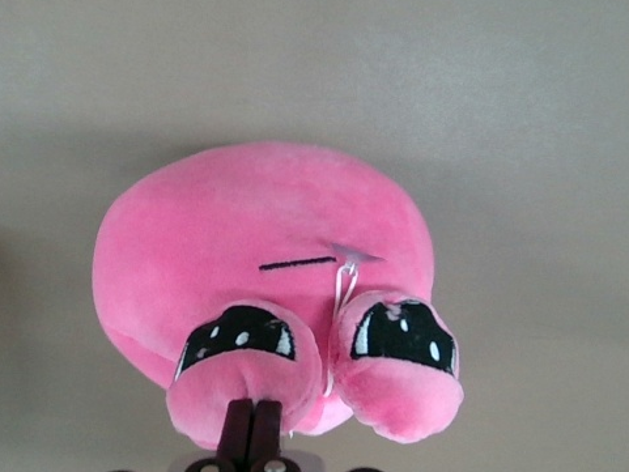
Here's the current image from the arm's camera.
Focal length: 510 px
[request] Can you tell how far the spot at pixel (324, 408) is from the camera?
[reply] 0.181m.
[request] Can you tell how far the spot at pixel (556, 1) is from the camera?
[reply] 0.346m.
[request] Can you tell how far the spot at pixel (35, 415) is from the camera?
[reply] 0.433m.
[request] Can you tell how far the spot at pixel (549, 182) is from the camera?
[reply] 0.373m.
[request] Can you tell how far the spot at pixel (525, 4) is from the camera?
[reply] 0.347m.
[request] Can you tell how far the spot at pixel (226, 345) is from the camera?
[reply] 0.169m.
